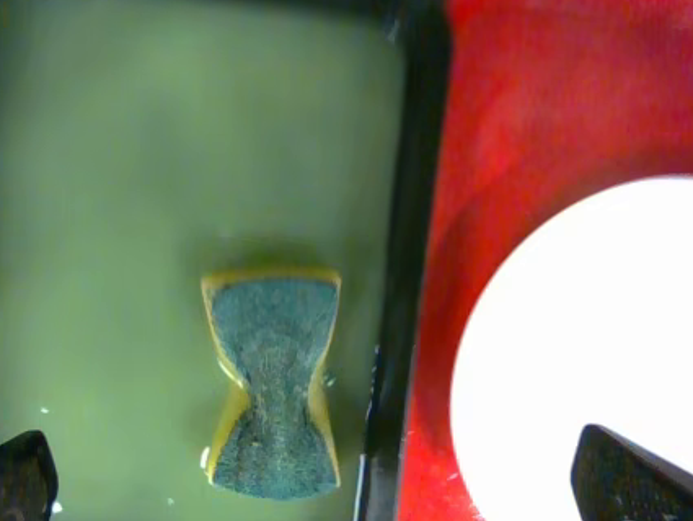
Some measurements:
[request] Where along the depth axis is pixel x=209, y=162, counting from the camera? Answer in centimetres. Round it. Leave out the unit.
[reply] 22
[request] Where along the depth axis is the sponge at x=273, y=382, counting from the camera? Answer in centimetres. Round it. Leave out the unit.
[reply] 21
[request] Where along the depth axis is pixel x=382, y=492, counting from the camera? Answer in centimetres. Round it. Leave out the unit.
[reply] 23
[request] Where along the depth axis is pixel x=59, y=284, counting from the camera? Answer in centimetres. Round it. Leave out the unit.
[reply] 22
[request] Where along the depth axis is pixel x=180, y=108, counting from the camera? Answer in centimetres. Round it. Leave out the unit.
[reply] 22
